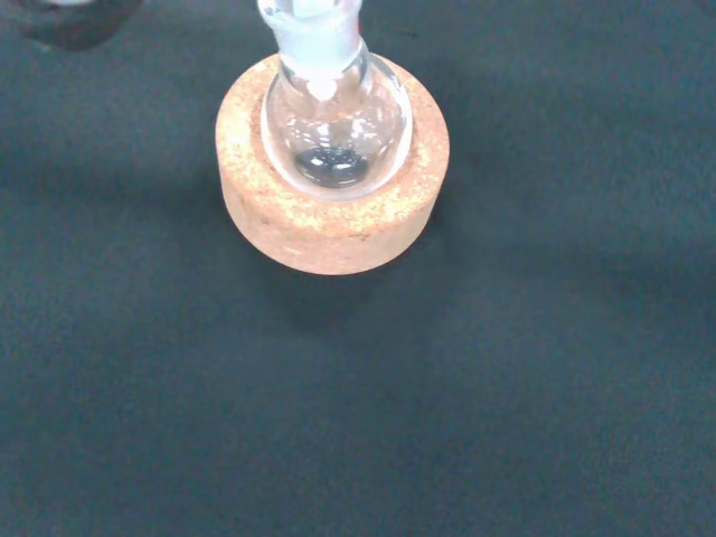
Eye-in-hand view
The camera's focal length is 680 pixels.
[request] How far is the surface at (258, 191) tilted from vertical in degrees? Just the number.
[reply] 85
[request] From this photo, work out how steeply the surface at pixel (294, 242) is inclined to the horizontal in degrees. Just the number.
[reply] 89
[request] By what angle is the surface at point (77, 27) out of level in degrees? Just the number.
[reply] 1
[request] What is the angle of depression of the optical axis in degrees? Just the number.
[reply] 63
